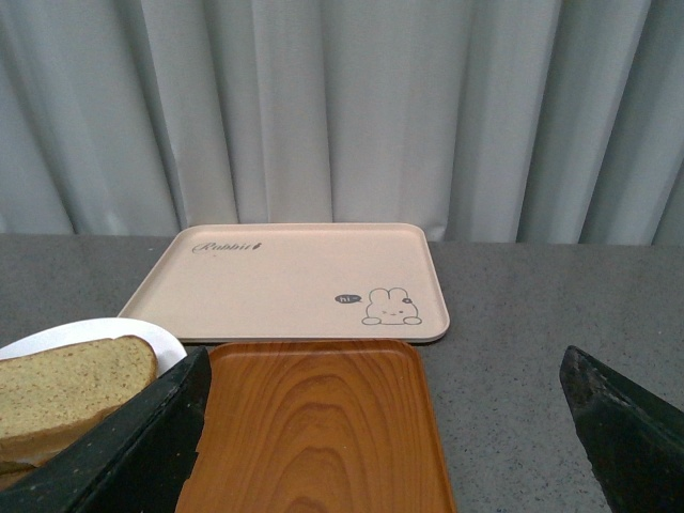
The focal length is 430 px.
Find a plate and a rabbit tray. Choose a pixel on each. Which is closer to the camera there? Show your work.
Plate: pixel (96, 329), depth ~ 43.9 cm
Rabbit tray: pixel (290, 279), depth ~ 56.7 cm
Depths: 43.9 < 56.7
Closer: plate
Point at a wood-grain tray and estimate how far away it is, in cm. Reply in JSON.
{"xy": [309, 426], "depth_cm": 36.7}
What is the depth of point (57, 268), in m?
0.603
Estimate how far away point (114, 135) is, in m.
0.595
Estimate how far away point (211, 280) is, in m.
0.569
